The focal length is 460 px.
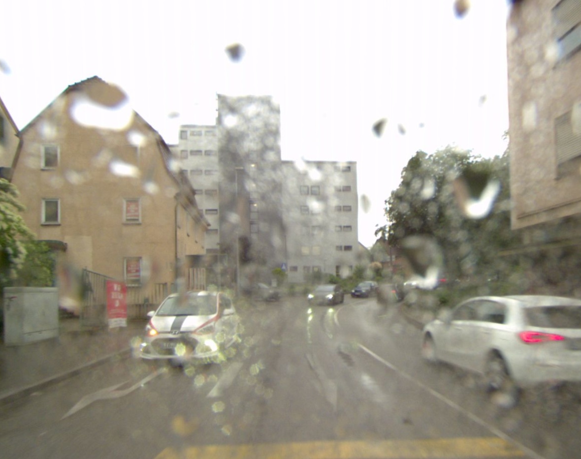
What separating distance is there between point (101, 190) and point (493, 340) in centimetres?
2159

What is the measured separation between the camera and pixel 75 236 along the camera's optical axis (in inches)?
915

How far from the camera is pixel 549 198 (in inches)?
444

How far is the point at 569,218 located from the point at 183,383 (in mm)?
9016

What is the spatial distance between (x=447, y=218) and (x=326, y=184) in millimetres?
33435

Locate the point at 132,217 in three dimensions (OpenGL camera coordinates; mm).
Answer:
(-7912, 507, -23664)

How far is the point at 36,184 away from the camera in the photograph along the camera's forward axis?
2437cm

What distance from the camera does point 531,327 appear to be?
18.3ft

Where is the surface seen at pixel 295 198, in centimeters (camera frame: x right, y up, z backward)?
(82, 389, -6266)

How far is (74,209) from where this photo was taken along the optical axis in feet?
76.9

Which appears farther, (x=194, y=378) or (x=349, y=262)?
(x=349, y=262)

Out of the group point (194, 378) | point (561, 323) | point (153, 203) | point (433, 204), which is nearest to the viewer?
point (561, 323)

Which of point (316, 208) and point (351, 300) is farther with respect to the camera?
point (316, 208)

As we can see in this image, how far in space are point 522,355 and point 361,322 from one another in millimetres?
14660

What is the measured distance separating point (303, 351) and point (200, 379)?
3908mm

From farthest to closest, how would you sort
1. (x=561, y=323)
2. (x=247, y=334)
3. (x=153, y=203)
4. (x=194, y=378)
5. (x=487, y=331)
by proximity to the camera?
(x=153, y=203), (x=247, y=334), (x=194, y=378), (x=487, y=331), (x=561, y=323)

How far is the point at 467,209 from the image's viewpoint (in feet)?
108

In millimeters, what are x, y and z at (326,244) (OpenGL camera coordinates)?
(5137, -2182, -63187)

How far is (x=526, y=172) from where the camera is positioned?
1230 centimetres

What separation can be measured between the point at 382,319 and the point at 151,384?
599 inches

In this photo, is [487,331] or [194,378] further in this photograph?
[194,378]

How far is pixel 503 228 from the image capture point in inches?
1010

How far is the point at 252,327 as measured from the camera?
1831 centimetres
